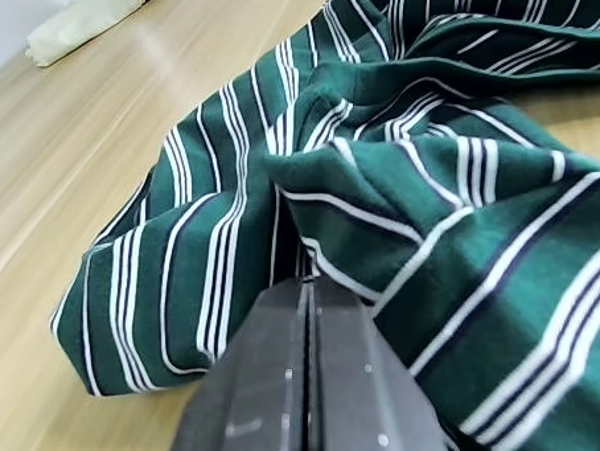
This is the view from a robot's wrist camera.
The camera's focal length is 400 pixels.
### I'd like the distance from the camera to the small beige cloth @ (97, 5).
Estimated at 57.1 centimetres.

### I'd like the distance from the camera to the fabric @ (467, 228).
Estimated at 7.3 centimetres.

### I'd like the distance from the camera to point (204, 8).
Estimated at 45.8 centimetres.

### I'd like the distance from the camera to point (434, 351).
Estimated at 6.9 centimetres.

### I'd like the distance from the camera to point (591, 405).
Estimated at 6.1 centimetres.

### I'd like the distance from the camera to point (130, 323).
Estimated at 10.2 centimetres.

